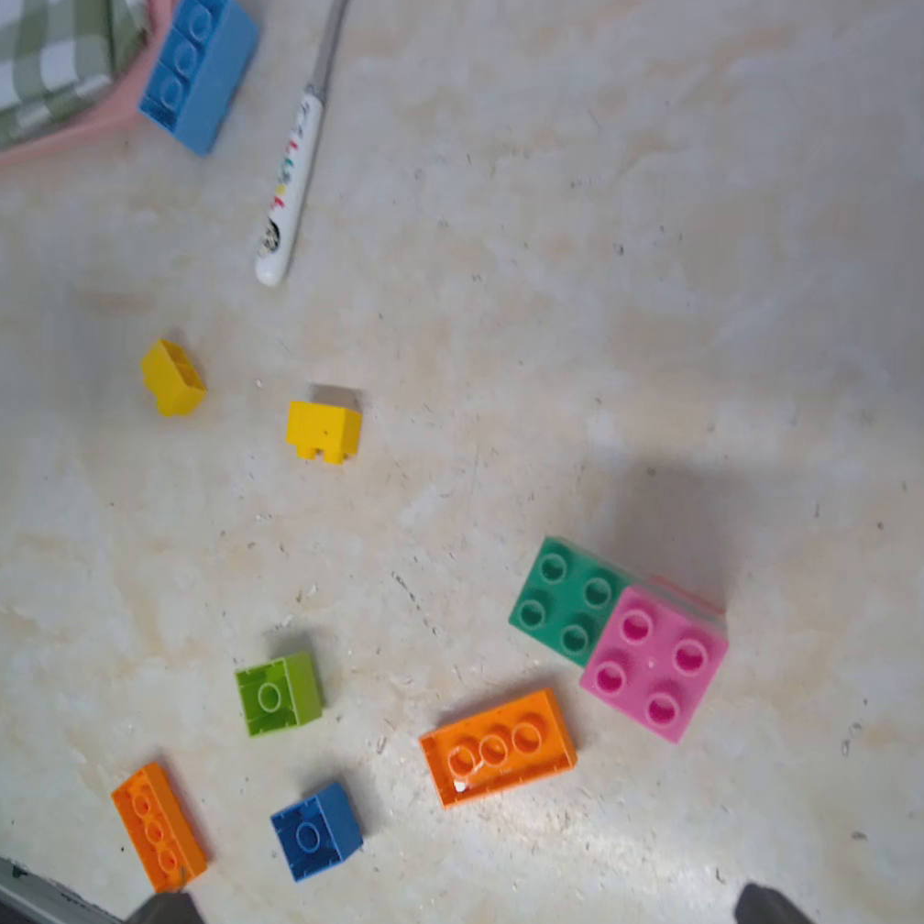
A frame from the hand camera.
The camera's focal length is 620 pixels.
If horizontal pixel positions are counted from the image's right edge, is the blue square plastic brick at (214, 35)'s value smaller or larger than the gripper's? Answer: larger
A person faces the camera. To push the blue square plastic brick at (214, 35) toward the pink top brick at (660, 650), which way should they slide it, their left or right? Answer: left
